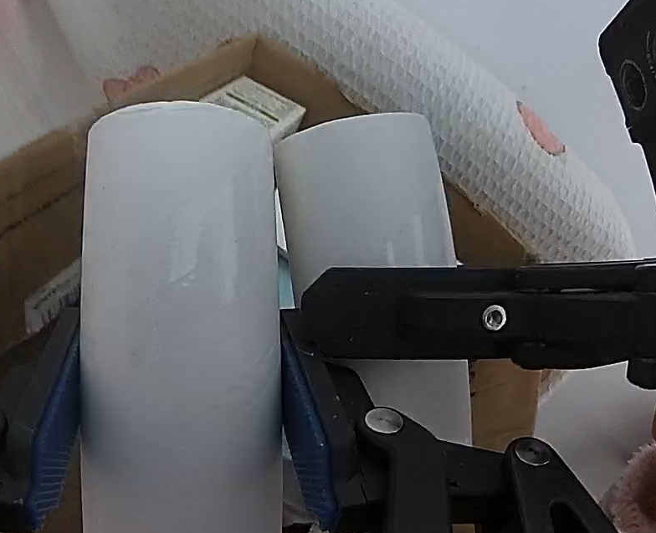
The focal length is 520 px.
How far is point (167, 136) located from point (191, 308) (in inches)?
1.34

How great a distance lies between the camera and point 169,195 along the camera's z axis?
94 millimetres

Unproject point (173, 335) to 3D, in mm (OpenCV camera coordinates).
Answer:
(-28, 13, 91)

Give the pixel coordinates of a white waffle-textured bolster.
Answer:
(325,53)

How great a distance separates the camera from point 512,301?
0.319 feet

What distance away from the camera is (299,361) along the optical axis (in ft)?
0.332

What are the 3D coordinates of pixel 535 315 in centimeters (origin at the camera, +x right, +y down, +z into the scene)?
(4.2, 1.0, 9.7)

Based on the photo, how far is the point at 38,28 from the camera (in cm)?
32.8

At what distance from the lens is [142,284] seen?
92mm

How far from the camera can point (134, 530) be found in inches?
3.42

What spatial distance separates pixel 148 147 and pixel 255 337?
1.69 inches

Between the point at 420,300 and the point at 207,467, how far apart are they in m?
0.051

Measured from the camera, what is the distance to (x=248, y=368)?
97 millimetres

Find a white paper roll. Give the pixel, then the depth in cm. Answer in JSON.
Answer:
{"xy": [178, 304], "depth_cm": 9.2}

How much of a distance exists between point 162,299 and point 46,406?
0.095ft

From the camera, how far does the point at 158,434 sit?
8.9cm
